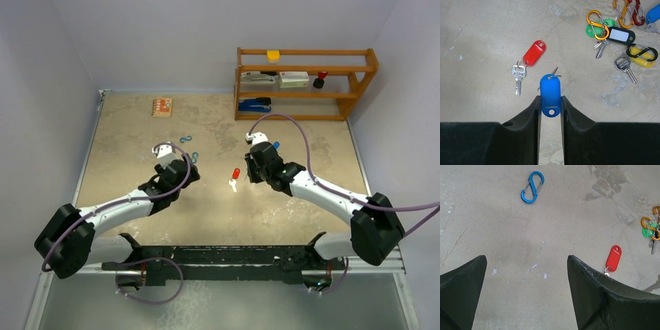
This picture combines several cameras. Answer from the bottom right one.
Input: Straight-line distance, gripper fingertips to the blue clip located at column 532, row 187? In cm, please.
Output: 12.6
